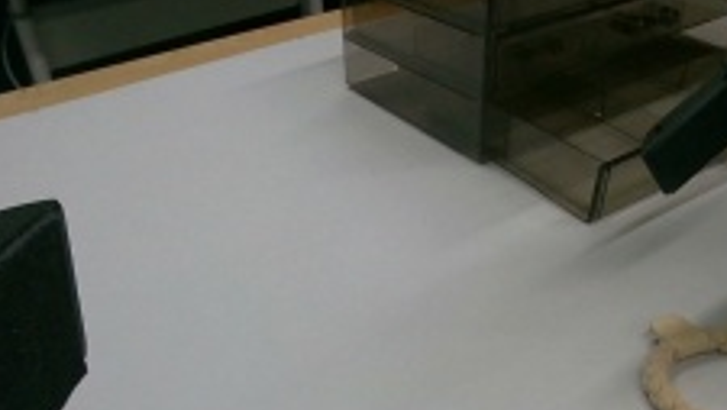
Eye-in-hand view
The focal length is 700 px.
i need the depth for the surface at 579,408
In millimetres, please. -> 235 mm
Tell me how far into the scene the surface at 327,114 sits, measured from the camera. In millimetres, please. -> 448 mm
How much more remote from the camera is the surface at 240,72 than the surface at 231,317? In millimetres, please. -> 230 mm
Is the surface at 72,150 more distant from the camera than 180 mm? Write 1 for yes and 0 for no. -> 1
